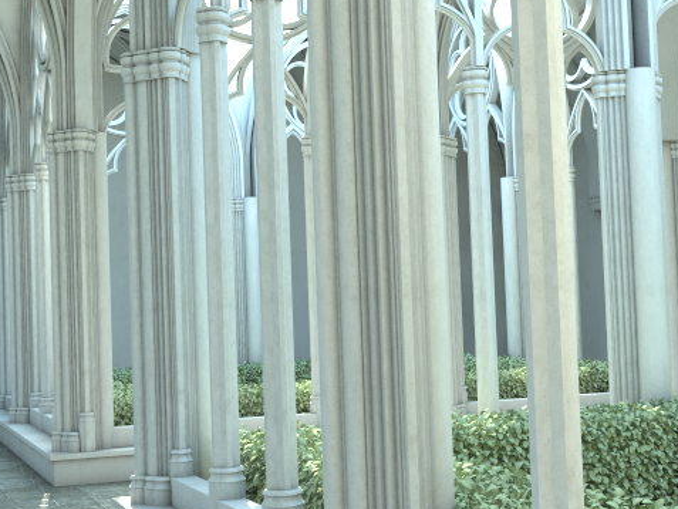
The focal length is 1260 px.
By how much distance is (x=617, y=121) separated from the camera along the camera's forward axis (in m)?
12.0

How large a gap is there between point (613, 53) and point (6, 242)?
1330 cm

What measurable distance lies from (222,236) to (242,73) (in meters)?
7.13

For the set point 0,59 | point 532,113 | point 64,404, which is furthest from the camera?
point 0,59

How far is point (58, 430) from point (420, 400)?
373 inches

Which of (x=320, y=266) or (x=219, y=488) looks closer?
(x=320, y=266)

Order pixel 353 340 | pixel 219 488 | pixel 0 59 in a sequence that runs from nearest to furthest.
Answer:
pixel 353 340 → pixel 219 488 → pixel 0 59

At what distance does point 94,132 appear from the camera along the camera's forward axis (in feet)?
48.8

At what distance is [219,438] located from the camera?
8890 millimetres

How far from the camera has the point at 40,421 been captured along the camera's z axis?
1747 cm

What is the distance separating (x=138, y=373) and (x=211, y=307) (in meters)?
1.73

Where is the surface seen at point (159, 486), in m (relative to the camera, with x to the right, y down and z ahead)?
(-1.44, 1.87, 10.18)

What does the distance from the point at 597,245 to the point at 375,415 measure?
2224 cm

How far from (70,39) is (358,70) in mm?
9395

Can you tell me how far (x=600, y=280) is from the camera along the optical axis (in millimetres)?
27422

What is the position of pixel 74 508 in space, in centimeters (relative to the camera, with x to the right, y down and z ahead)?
(-263, 252, 1262)

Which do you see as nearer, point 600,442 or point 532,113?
point 532,113

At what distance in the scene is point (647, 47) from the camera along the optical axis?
1213 centimetres

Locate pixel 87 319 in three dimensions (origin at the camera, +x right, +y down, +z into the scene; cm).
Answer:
(-289, 74, 1454)

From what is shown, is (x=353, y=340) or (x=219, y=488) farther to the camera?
(x=219, y=488)

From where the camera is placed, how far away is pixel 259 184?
777cm

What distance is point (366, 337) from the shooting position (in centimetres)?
601

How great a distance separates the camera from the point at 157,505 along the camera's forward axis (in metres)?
10.2
